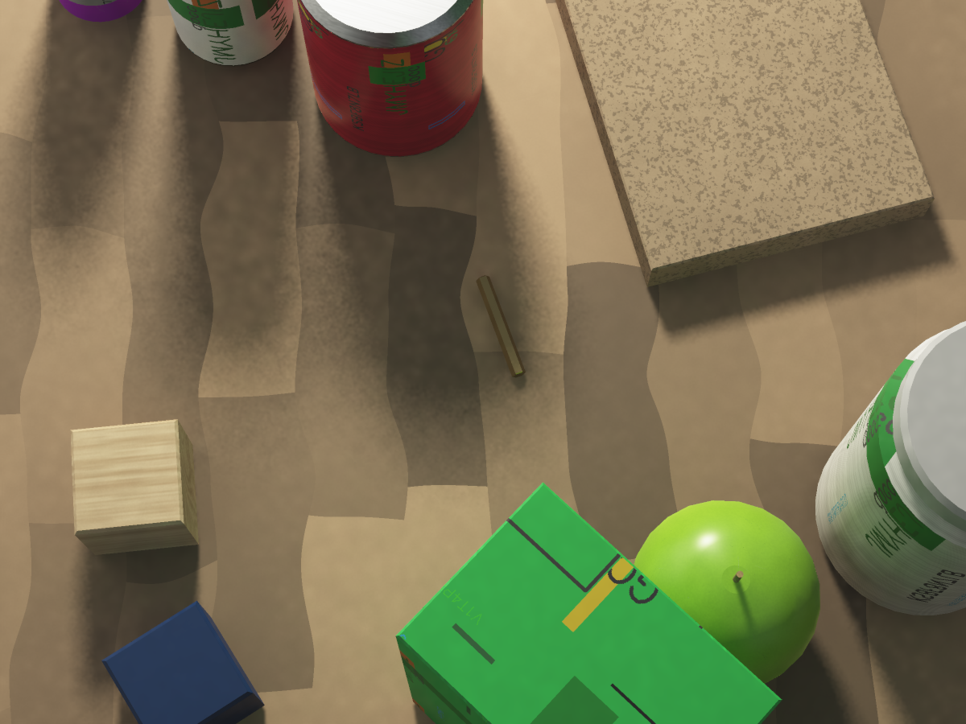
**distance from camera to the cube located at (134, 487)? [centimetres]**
69.8

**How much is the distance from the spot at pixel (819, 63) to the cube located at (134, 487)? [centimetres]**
34.1

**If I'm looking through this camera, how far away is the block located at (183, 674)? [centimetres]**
67.7

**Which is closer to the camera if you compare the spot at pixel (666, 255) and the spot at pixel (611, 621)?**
spot at pixel (611, 621)

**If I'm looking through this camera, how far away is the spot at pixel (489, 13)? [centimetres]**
80.7

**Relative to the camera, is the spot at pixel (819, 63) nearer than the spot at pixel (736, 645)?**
No.

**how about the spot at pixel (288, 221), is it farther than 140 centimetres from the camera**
No.

